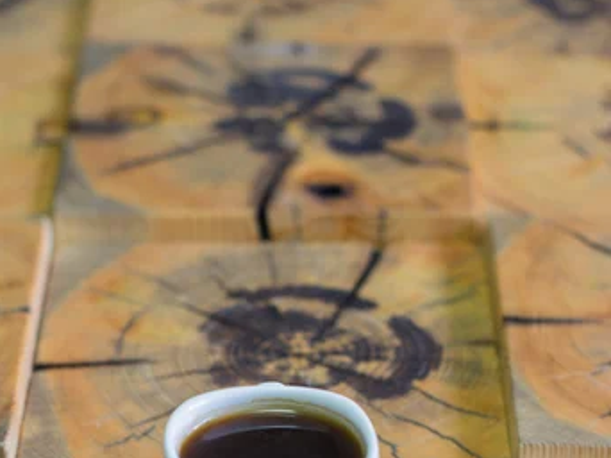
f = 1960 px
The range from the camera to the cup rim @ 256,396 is 0.597 metres.
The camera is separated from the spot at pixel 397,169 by 0.873 metres.
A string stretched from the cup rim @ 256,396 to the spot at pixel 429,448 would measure 0.133 metres.
